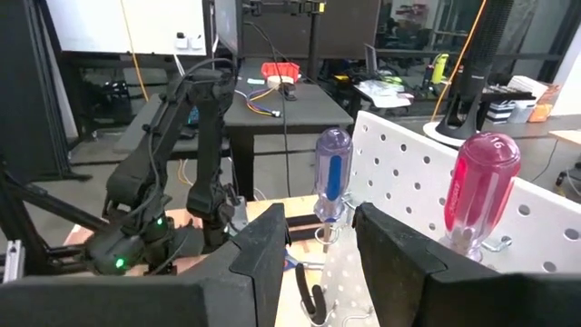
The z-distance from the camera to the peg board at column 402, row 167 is 0.266 metres.
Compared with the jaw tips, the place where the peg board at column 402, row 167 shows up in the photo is higher.
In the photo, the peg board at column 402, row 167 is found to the right of the gripper.
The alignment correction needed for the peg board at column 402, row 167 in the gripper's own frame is 0.086 metres right and 0.041 metres down.
